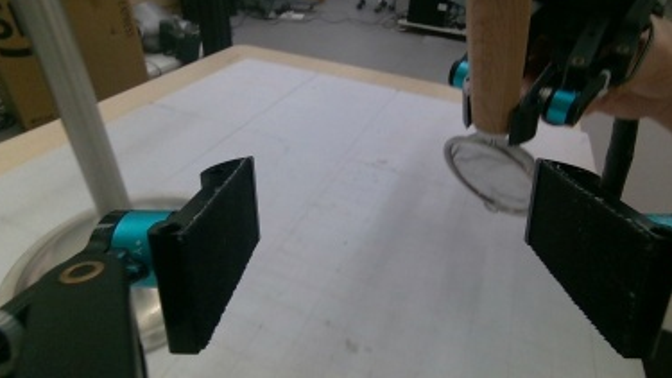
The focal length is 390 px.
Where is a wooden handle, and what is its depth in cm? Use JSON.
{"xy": [495, 77], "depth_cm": 16.2}
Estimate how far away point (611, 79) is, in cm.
19.2
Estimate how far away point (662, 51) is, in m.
0.22
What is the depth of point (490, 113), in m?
0.18
